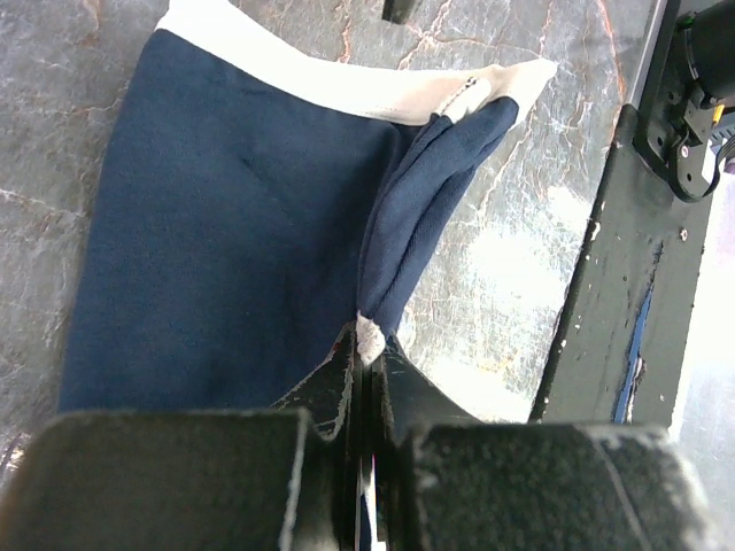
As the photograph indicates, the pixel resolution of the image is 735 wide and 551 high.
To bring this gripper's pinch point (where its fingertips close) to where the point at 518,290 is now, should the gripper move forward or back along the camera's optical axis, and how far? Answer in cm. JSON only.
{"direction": "forward", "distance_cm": 7.7}

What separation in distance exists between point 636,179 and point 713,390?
162 mm

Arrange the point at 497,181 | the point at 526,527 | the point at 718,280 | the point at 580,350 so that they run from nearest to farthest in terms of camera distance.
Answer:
1. the point at 526,527
2. the point at 497,181
3. the point at 580,350
4. the point at 718,280

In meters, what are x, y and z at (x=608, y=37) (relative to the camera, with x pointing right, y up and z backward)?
(0.150, 0.154, -0.286)

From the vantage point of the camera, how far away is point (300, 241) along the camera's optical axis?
0.513ft

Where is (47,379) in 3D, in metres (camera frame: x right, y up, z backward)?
(-0.092, -0.029, -0.125)

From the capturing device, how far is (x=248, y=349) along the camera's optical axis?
0.479 ft

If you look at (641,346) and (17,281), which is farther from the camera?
(641,346)

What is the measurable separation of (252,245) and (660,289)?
0.27m

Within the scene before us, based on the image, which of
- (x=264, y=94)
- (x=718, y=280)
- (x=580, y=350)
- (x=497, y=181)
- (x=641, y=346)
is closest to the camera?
(x=264, y=94)

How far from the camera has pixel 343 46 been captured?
183 millimetres

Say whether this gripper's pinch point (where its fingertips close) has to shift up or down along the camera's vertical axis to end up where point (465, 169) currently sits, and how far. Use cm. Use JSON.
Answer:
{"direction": "up", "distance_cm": 5.1}

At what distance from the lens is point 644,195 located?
0.952 ft

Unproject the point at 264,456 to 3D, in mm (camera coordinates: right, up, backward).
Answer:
(-8, -13, -33)

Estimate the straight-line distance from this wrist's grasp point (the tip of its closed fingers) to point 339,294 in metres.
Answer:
0.02

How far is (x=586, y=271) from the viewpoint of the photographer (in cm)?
25.4

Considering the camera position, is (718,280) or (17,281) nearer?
(17,281)

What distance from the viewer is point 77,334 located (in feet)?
0.41

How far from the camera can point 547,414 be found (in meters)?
0.23

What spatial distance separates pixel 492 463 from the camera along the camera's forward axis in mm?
32

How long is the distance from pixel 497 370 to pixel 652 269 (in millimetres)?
148

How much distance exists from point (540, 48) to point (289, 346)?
0.710 ft

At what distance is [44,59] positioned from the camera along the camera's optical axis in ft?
0.43

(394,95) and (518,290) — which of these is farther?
(518,290)

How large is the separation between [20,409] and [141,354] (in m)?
0.03

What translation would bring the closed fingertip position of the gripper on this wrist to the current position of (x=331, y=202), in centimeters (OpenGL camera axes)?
(-1.3, 4.5, -1.0)

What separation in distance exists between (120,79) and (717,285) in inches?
15.32
